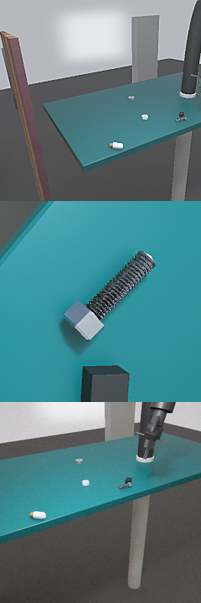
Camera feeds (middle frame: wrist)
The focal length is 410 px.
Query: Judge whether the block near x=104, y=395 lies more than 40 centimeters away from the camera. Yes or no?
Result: no
